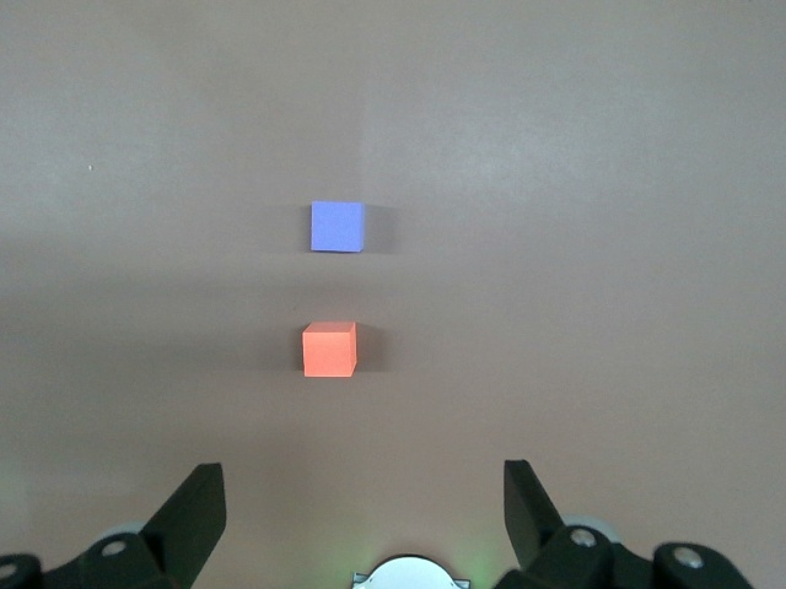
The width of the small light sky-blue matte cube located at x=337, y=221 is 6 cm.
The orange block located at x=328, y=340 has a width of 7 cm.
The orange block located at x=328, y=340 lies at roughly 61 cm from the camera.
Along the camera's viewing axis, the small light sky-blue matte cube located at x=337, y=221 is 58 cm out.
